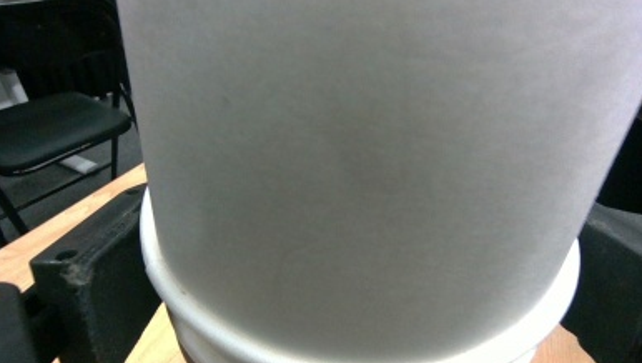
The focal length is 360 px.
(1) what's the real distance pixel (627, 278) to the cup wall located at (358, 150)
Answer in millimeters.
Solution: 64
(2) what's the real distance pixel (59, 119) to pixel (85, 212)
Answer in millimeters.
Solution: 795
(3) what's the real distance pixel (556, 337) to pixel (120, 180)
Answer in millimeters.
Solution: 546
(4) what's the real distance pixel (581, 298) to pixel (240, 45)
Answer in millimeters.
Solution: 83
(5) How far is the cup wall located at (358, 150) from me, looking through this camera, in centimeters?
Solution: 3.4
